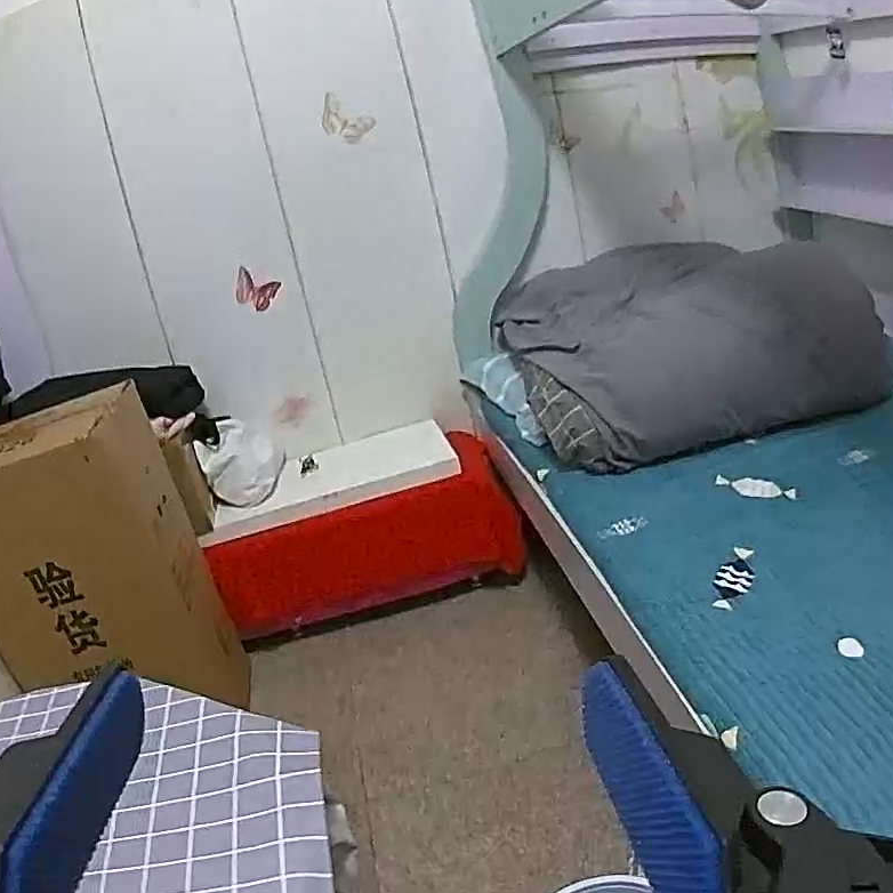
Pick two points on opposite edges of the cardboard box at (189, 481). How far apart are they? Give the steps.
Physical span: about 24.4 cm
Endpoints: (173, 438), (209, 531)
Span in pixels = sqrt((209 - 173)^2 + (531 - 438)^2) = 100 px
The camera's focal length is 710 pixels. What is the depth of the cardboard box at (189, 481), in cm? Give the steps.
Depth = focal length * physical span / span in pixels = 710 * 24.4 / 100 = 173.2 cm
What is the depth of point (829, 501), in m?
1.07
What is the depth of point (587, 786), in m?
1.20
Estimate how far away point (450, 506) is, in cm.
170.4
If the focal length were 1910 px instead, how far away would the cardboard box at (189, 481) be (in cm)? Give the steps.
Depth = focal length * physical span / span in pixels = 1910 * 24.4 / 100 = 466.0 cm
